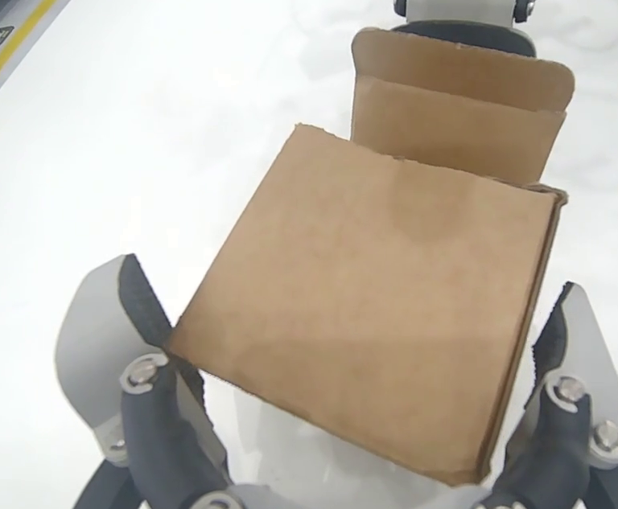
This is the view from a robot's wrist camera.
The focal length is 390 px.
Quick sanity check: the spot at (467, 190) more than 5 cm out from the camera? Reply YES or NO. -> YES.
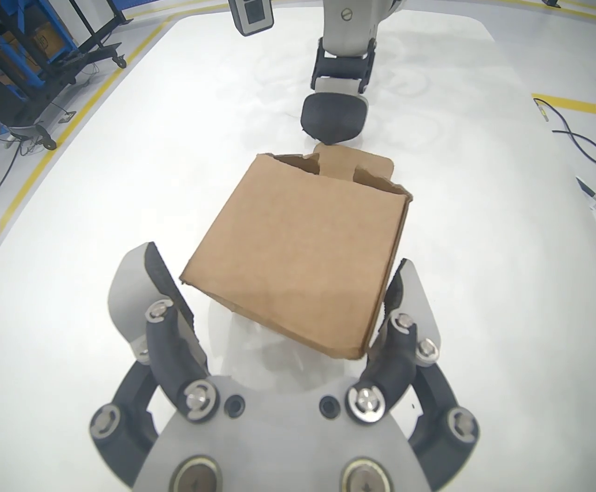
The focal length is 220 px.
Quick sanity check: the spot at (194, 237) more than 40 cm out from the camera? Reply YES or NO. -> NO.
